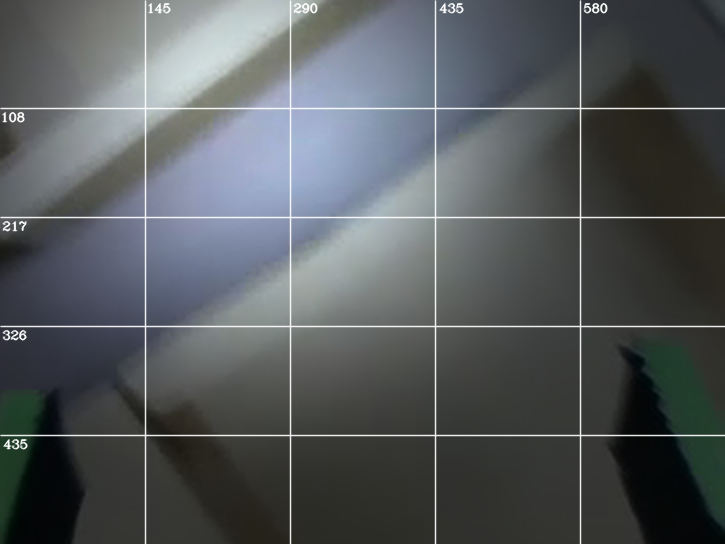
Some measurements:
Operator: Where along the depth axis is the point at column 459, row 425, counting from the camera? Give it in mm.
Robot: 360 millimetres, roughly.
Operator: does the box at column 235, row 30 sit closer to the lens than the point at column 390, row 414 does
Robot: yes
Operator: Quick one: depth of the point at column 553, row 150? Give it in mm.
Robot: 364 millimetres or so.
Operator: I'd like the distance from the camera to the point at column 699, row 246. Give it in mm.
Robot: 342 millimetres from the camera.
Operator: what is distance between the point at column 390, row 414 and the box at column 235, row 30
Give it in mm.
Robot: They're about 159 millimetres apart.
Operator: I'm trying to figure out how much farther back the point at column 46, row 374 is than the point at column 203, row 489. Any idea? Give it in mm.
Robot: Depth difference is 62 millimetres.
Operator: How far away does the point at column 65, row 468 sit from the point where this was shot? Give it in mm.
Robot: Close to 136 millimetres.
